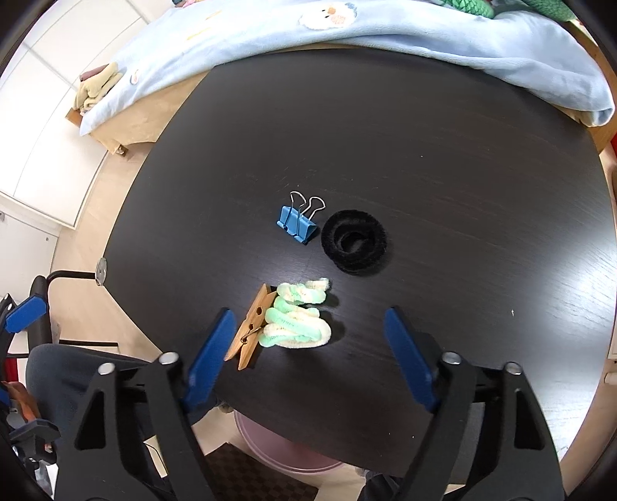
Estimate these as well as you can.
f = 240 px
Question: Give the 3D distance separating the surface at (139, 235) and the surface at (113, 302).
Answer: ~92.2 cm

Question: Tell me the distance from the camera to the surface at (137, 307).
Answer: ~19.4 cm

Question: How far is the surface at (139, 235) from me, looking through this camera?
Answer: ~22.1 cm

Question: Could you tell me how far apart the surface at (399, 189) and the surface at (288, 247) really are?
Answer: ~8.7 cm

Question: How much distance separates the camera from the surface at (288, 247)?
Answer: ~16.3 cm

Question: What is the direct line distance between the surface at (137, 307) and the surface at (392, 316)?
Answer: ~23.6 cm

